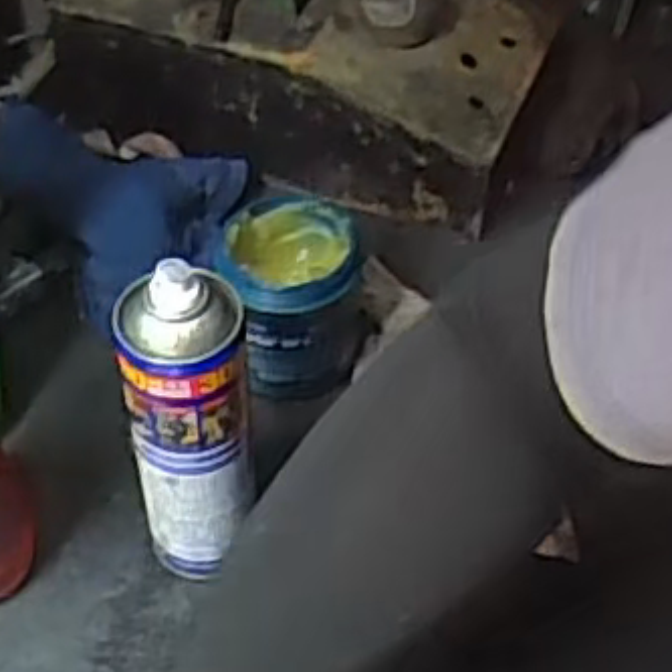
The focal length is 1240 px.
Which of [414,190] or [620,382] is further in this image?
[414,190]

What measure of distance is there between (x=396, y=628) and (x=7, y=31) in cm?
69.9

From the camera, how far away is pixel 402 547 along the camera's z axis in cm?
48.0

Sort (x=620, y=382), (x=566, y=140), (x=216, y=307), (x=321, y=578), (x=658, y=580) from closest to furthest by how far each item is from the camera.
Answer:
(x=620, y=382) < (x=321, y=578) < (x=216, y=307) < (x=658, y=580) < (x=566, y=140)

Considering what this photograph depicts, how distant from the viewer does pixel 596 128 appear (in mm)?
980

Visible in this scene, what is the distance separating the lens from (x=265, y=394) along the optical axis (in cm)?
80.7

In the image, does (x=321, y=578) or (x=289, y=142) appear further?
(x=289, y=142)

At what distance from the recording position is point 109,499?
2.512 ft

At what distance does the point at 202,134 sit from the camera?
37.80 inches

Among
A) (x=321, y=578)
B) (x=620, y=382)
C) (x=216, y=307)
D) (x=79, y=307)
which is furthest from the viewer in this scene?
(x=79, y=307)

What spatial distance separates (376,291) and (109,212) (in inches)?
7.52

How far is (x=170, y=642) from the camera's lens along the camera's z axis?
697 millimetres

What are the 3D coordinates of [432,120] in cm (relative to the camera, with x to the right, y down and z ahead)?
(6.5, -14.8, 87.2)

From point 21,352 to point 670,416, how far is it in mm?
565

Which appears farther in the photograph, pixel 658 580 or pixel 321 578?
pixel 658 580

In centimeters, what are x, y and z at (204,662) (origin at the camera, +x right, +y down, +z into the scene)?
(-5.1, 12.7, 47.1)

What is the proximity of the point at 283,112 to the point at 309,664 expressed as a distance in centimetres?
51.2

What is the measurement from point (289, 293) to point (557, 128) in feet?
1.085

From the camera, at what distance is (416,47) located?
0.906 metres

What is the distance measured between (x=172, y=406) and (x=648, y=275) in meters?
0.291

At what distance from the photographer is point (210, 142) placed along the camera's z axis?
3.158 ft

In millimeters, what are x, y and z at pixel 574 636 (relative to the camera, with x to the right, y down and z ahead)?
(133, 168, 698)

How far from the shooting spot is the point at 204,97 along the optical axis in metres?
0.926
